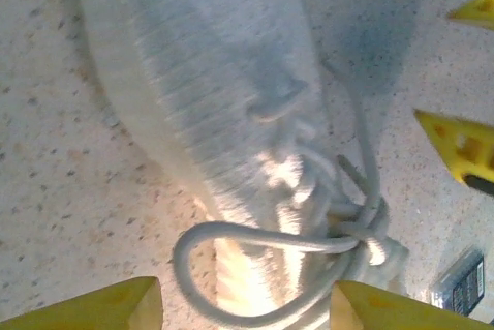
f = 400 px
On the wrist camera, does the arm need to shift up or down to be pointed dead at the small white knit sneaker at <209, 82>? Answer in JSON. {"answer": "up"}
Where does the small white knit sneaker at <209, 82> sit, left or right, with respect to the gripper? Answer in JSON. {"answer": "left"}
Estimate the straight-line distance from the gripper tips to the small knot at <369, 239>. Use centimetres. No need to be exact. Answer in JSON. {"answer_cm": 6}
Would a 2 centimetres advance of the TCP along its approach vector fall short of the small white knit sneaker at <209, 82>? Answer in JSON. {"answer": true}
